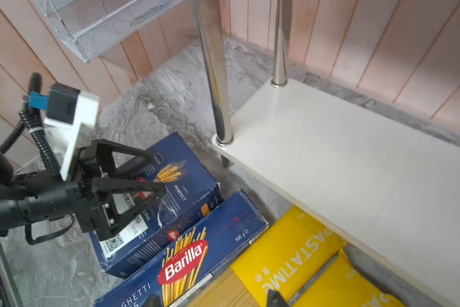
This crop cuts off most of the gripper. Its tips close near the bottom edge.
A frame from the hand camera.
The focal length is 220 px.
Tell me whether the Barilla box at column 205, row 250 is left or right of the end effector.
left
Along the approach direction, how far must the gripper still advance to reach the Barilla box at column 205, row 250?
183 mm
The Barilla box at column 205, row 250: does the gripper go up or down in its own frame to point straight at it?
down
